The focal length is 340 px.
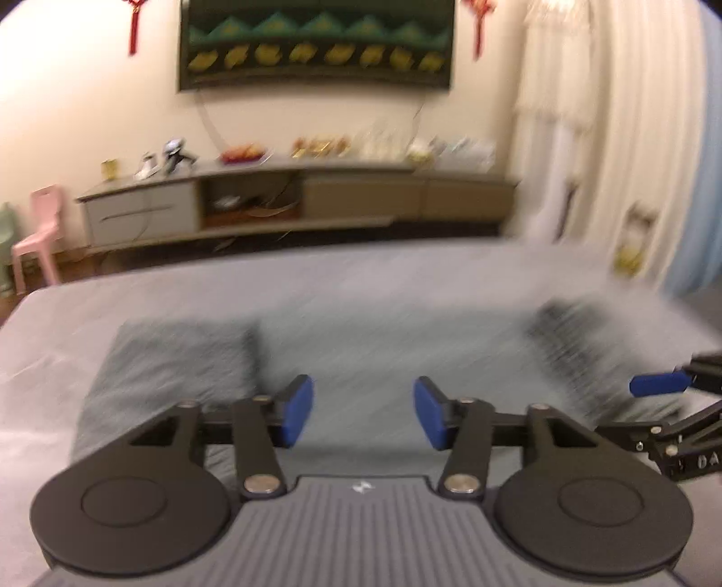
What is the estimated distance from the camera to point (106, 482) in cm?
4.8

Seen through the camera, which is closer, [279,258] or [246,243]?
[279,258]

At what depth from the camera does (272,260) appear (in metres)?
0.54

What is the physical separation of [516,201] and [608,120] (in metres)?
0.81

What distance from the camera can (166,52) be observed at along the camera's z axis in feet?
3.57

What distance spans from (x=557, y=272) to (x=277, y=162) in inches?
52.37

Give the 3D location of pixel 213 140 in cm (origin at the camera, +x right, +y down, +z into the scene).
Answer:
(-78.8, -86.0, 145.7)

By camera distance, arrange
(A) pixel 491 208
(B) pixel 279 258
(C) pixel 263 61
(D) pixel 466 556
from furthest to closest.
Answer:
(A) pixel 491 208, (C) pixel 263 61, (B) pixel 279 258, (D) pixel 466 556

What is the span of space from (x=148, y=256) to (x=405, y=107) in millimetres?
1604

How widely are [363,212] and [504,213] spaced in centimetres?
81.8

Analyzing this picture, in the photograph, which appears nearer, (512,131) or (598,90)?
(598,90)

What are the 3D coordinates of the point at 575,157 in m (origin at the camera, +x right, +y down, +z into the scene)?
(1.235, -0.871, 1.531)

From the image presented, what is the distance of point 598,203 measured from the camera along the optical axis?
5.027ft

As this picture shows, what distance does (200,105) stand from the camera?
1.32 meters

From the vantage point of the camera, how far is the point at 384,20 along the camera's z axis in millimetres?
1220

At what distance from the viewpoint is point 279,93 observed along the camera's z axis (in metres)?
1.41

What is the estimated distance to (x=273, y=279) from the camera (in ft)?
1.61

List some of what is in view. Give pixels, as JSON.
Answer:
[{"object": "pink chair", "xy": [39, 239]}, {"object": "blue-grey garment", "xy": [361, 334]}, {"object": "low long cabinet", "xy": [293, 199]}]
